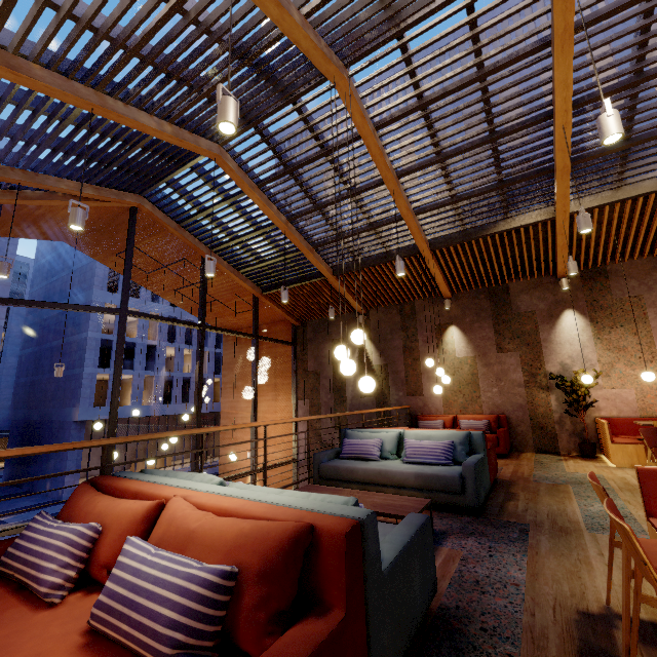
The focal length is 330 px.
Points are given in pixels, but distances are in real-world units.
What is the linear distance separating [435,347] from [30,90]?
9317mm

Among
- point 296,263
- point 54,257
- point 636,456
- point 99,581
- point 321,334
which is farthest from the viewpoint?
point 54,257

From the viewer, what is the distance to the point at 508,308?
8523 millimetres

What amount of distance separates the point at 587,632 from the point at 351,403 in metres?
8.60

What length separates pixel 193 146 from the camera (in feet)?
18.6

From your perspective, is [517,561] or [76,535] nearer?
[76,535]

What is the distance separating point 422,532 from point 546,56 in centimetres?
591

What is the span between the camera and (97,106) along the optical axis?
14.3 feet

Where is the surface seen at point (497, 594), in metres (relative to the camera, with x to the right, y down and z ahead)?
(1.21, 1.91, 2.35)

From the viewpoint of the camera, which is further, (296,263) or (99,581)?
(296,263)

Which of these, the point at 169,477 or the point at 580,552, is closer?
the point at 169,477

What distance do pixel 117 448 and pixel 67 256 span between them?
2054 centimetres

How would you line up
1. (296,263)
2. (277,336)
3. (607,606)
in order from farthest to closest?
1. (277,336)
2. (296,263)
3. (607,606)

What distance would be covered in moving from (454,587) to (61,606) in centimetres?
248

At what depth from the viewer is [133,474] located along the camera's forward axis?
2.64 m

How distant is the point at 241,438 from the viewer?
12.8 m

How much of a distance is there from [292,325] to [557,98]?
9426 millimetres

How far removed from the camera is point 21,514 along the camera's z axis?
22.4m

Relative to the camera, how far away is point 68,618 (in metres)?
1.52

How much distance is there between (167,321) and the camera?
790cm

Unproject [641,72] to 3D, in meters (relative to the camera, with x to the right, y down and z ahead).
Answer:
(4.27, -3.50, 4.49)

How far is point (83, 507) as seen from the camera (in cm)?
206

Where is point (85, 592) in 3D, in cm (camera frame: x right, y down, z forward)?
(-128, 139, 173)
